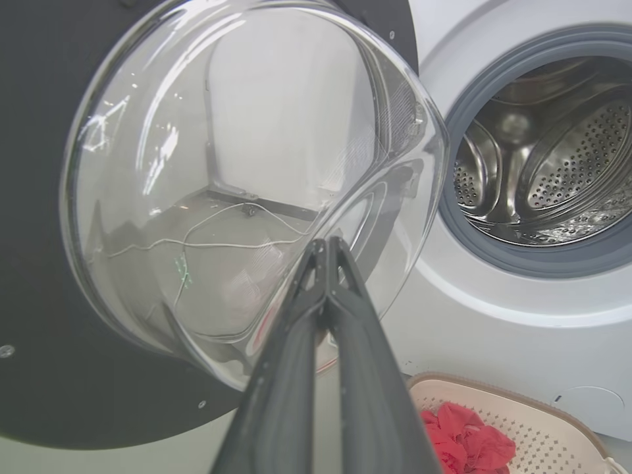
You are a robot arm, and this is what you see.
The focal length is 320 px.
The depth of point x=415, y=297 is 22 in.
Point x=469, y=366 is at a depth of 23 in.
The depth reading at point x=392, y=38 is 12 in.
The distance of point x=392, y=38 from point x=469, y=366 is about 22 in.
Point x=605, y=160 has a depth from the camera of 26 in.
